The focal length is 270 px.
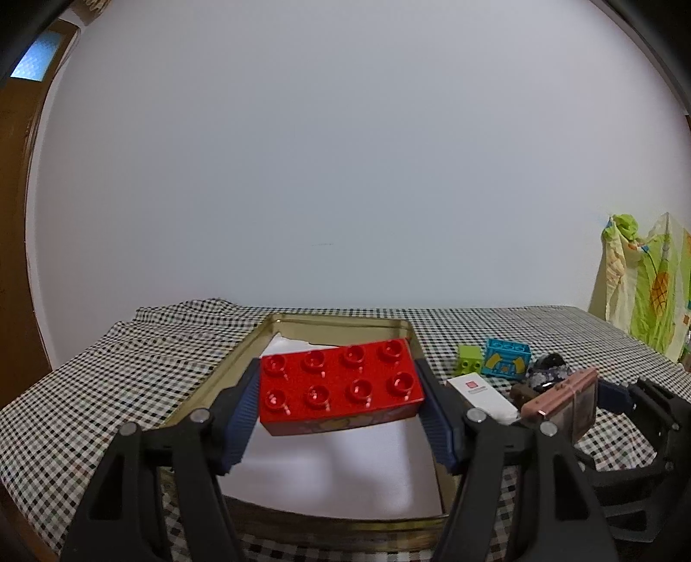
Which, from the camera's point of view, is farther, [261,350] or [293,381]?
[261,350]

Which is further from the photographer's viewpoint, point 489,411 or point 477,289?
point 477,289

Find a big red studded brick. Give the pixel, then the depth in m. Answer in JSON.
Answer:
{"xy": [339, 387], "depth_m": 0.088}

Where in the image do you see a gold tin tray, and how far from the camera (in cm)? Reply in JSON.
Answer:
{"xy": [346, 322], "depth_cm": 32.5}

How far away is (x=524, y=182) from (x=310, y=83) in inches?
19.38

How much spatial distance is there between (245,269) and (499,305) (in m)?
0.549

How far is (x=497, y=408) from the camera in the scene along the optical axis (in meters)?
0.176

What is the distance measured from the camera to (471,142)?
0.423m

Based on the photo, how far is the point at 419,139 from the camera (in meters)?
0.430

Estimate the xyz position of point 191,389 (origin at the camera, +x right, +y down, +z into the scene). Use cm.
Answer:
(-15.5, 10.1, 23.3)

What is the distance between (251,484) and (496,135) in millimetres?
661

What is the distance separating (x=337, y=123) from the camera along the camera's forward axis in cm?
42.5

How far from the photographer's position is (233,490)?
127 mm

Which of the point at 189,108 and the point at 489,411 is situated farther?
the point at 189,108

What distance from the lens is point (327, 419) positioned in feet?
0.268

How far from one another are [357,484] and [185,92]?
71.9 cm

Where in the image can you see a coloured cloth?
(644,277)

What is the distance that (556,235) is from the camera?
46.5cm

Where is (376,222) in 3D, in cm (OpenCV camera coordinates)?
(6.8, -13.1, 47.9)

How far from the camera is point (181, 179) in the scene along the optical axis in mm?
452
